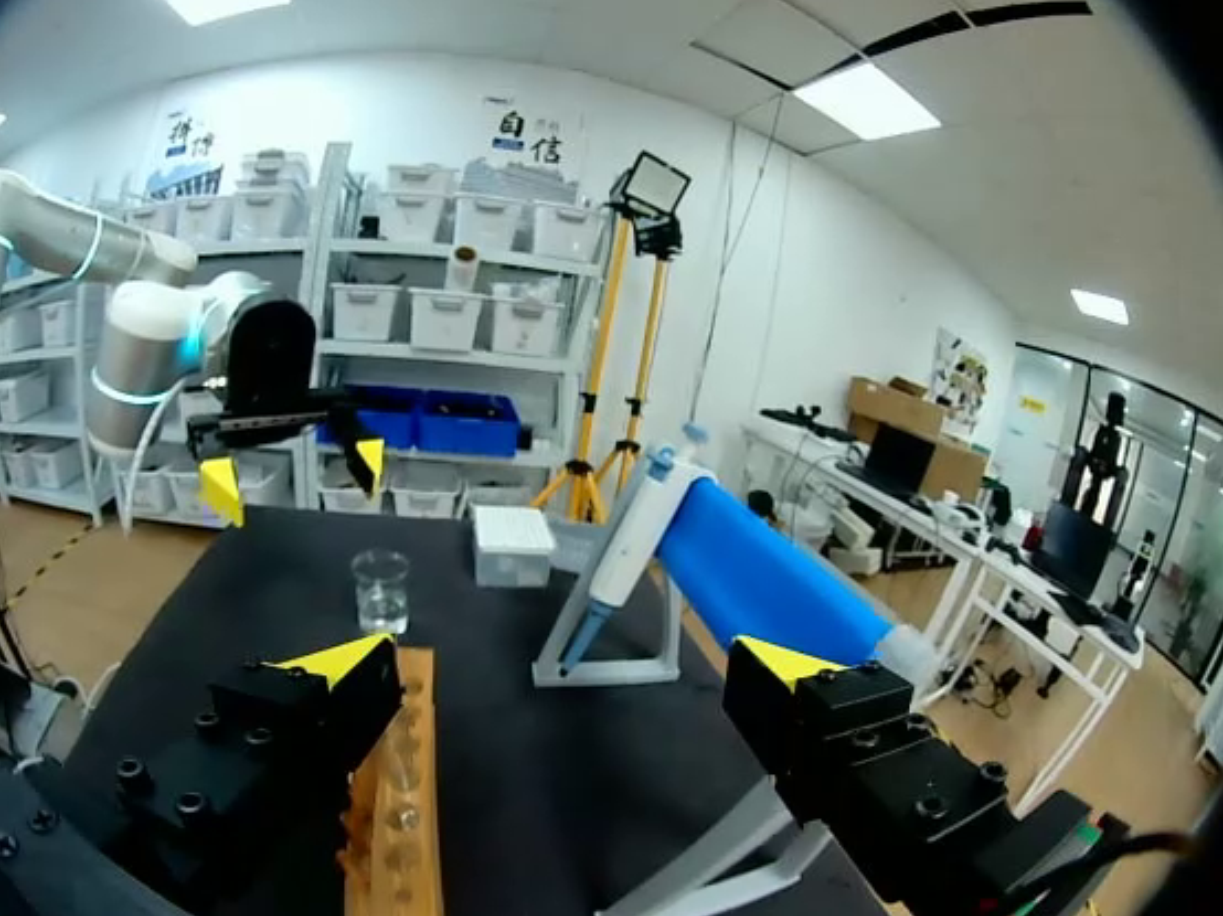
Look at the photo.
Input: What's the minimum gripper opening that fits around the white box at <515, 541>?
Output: 4.4 inches or so.
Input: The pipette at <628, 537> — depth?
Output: Maybe 12.8 inches.
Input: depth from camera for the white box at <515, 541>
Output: I'd estimate 24.5 inches.
